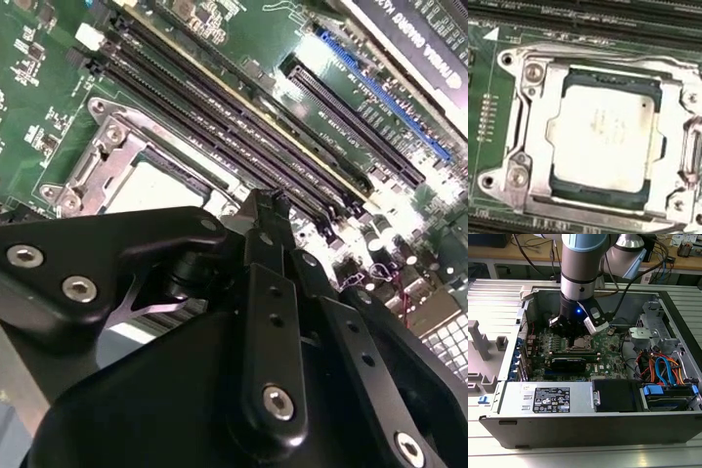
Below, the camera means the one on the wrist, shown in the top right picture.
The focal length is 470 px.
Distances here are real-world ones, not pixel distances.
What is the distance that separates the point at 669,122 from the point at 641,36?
0.039 meters

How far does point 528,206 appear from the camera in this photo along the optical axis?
21.0 centimetres

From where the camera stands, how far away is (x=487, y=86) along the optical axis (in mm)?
208

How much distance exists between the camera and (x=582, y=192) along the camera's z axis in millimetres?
212

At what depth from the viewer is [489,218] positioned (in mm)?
208

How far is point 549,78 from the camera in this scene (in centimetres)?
20.4

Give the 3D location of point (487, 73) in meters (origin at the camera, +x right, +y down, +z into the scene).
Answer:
(-0.044, -0.019, 0.207)

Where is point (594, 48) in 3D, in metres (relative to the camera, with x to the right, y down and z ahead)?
(0.004, -0.031, 0.213)

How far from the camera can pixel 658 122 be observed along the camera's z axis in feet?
0.688

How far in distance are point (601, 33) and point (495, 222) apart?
96 mm

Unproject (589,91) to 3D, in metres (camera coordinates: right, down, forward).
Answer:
(0.002, -0.011, 0.206)

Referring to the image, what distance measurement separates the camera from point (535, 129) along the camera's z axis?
0.672 feet

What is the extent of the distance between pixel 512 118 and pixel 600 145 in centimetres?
4.0

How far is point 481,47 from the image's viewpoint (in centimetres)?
20.7

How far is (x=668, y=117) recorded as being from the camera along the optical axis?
0.210m

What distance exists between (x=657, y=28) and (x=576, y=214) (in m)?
0.090

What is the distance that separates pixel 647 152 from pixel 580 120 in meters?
0.031

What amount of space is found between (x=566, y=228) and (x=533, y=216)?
0.050 feet
